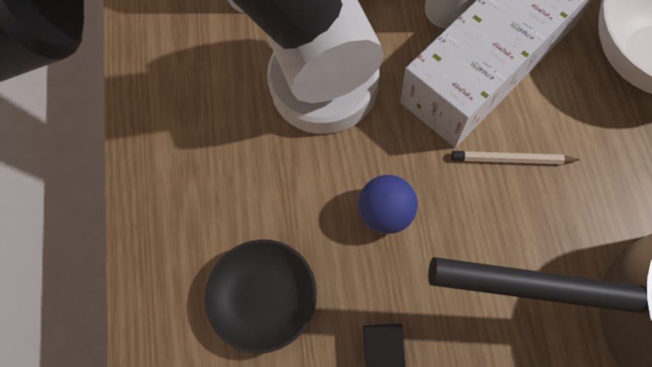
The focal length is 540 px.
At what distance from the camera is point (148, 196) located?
1.855 feet

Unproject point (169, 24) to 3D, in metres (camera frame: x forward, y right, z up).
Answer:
(0.633, -0.182, 0.185)

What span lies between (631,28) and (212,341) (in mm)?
548

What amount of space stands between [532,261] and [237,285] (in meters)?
0.285

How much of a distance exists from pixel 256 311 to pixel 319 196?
129mm

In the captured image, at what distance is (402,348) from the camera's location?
47.6 cm

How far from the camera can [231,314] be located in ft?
1.693

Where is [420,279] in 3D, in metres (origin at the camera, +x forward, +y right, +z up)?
(0.522, 0.091, -0.092)

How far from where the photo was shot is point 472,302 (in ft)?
1.681

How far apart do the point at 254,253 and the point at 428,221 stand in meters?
0.175

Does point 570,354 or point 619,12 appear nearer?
point 570,354

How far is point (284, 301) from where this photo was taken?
20.42 inches

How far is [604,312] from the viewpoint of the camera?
0.492 meters

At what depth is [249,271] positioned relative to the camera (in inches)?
20.86

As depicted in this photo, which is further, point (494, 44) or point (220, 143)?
point (220, 143)

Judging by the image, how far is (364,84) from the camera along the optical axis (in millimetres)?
553

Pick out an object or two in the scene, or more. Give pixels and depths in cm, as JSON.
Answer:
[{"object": "pencil", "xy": [511, 157], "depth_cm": 54.6}, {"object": "ball", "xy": [388, 204], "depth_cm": 49.0}, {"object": "bowl", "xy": [260, 296], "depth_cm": 52.2}]

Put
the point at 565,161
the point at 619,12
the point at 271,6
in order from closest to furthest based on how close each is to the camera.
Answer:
1. the point at 271,6
2. the point at 565,161
3. the point at 619,12
